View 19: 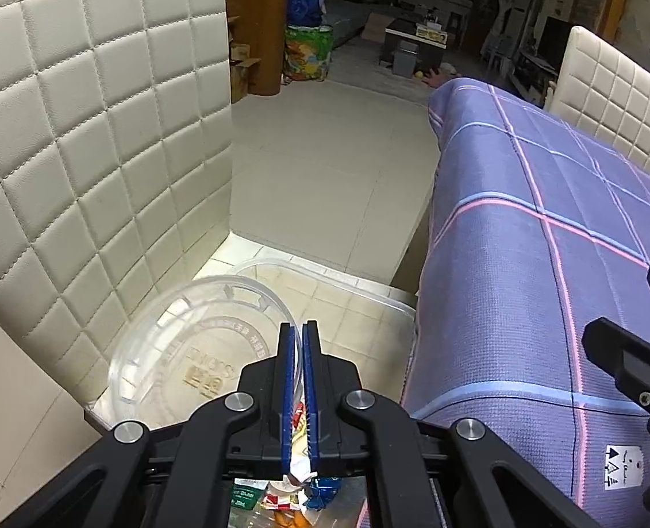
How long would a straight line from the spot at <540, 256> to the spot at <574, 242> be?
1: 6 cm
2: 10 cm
1: 6 cm
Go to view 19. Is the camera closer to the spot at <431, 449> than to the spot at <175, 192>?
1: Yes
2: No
1: Yes
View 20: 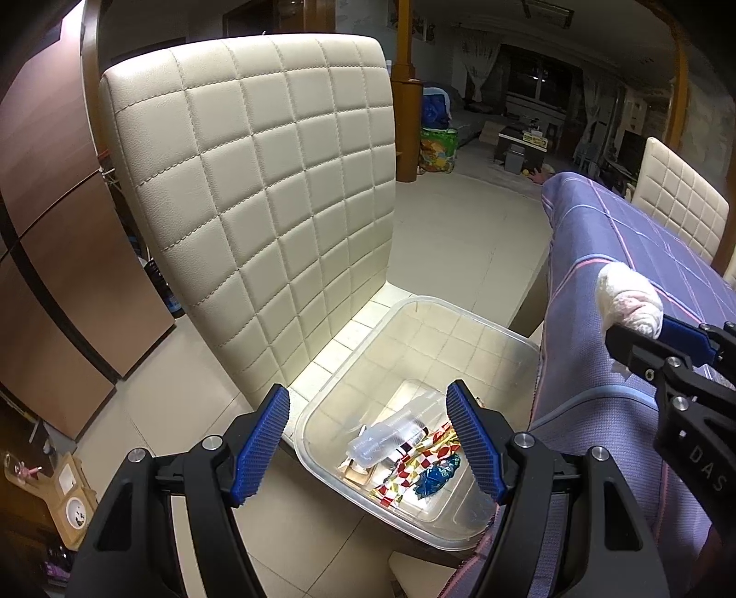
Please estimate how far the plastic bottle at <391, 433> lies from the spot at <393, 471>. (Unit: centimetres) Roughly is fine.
6 cm
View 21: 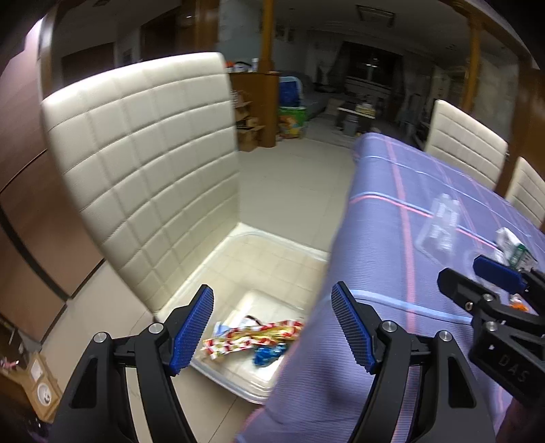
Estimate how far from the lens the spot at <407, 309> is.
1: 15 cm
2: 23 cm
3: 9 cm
1: 15 cm
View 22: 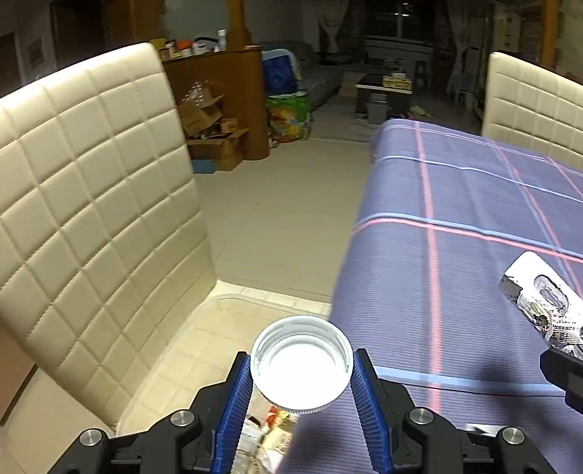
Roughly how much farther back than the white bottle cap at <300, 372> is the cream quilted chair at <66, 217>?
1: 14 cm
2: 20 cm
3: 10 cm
2: 20 cm
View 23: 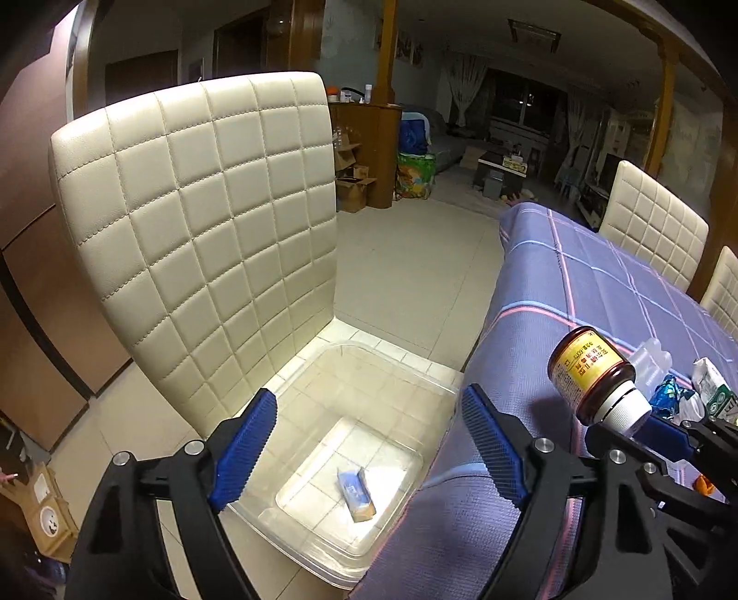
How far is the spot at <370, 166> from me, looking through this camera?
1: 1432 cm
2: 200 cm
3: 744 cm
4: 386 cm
2: 200 cm
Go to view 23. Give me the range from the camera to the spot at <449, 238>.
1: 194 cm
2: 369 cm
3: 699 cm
1: 194 cm
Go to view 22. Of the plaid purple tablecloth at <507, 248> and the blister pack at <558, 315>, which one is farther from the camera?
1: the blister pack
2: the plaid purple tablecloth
2: the plaid purple tablecloth
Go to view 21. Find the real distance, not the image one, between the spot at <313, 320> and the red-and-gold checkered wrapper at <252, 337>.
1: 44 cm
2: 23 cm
2: 23 cm
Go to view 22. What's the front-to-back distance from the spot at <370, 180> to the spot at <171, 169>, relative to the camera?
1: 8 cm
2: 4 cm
1: 8 cm
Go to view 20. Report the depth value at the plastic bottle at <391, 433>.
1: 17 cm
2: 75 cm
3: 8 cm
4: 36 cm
4: 36 cm
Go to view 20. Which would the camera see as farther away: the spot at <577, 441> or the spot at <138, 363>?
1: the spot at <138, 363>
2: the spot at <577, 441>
1: the spot at <138, 363>
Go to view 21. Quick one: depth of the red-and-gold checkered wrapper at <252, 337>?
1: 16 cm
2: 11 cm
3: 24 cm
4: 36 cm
4: 36 cm
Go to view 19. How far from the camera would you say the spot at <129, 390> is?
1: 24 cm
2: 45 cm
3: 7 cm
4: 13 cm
4: 13 cm
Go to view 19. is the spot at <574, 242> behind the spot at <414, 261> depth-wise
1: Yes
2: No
2: No
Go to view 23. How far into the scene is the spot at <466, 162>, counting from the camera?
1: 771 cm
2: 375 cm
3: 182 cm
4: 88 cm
2: 375 cm
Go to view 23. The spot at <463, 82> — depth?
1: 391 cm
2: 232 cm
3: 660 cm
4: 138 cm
1: 391 cm
